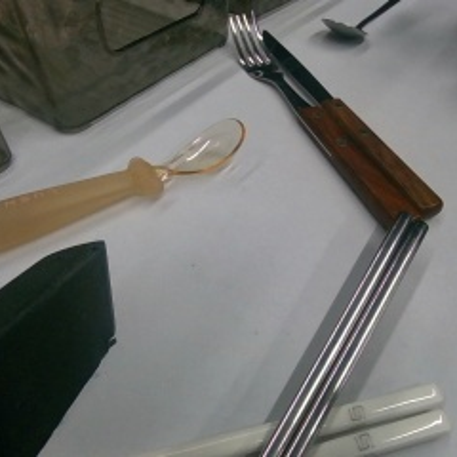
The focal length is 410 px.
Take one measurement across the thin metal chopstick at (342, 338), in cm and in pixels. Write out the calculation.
Physical span: about 1.2 cm
Edges: (332, 333), (360, 349)
Span in the image = sqrt((360 - 332)^2 + (349 - 333)^2) = 32 px
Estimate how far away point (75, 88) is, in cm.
21.0
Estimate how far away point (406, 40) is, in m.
0.34
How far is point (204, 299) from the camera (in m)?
0.17
